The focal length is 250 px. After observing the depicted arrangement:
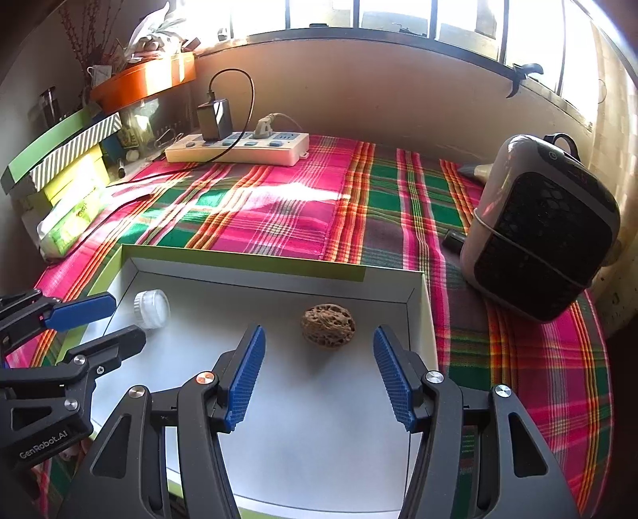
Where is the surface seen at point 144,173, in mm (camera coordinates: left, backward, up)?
(314, -342, 173)

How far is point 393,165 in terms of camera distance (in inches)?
12.63

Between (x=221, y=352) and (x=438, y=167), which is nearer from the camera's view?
(x=221, y=352)

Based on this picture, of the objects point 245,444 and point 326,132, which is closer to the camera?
point 245,444

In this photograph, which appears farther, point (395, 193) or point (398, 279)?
point (395, 193)

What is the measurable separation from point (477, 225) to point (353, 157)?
0.235m

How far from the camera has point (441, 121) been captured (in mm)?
349

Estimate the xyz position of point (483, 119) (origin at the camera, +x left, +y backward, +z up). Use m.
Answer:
(-0.303, -0.309, 0.269)

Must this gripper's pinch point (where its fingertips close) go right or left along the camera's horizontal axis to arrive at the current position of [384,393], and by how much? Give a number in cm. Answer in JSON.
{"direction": "right", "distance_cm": 3.9}

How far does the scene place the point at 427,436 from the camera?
5.4 cm

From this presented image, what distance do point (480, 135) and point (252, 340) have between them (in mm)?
490

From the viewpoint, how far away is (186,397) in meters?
0.063

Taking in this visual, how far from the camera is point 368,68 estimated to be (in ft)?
1.075

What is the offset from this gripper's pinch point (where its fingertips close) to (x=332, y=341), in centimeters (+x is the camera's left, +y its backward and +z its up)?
(-0.8, -0.9, -0.6)

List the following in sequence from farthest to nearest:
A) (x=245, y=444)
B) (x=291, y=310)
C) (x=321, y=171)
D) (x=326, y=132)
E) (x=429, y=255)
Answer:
(x=326, y=132), (x=321, y=171), (x=429, y=255), (x=291, y=310), (x=245, y=444)

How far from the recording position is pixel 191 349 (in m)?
0.143

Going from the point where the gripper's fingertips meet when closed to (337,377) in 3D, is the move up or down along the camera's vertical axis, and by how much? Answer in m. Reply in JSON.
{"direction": "down", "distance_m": 0.028}

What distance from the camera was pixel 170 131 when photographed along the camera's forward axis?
425 mm

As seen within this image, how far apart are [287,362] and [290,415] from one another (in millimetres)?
33

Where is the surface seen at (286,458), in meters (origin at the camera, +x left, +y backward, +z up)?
(0.017, -0.102, -0.103)

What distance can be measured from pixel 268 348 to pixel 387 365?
0.265 ft

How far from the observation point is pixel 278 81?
389 mm

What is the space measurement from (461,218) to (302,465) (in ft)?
0.908

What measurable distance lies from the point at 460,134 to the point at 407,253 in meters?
0.336

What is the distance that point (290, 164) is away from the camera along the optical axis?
0.307 meters

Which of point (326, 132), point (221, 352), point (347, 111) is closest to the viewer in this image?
point (221, 352)

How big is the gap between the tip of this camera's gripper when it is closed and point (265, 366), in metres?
0.041
